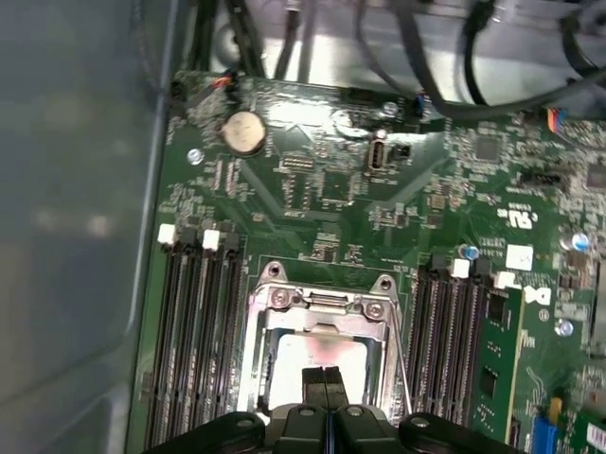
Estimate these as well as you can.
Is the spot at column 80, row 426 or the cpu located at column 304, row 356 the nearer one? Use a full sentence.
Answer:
Of the spot at column 80, row 426 and the cpu located at column 304, row 356, the one in front from the camera's view is the spot at column 80, row 426.
